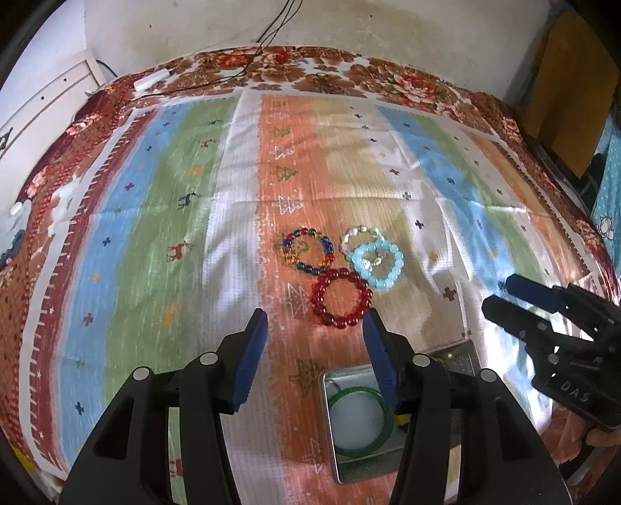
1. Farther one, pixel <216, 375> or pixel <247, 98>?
pixel <247, 98>
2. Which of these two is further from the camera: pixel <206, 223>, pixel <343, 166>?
pixel <343, 166>
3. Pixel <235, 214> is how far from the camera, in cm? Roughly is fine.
approximately 30 centimetres
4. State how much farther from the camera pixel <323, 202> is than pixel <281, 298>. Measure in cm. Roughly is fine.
approximately 8 centimetres
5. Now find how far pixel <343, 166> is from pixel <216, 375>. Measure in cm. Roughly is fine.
approximately 38 centimetres
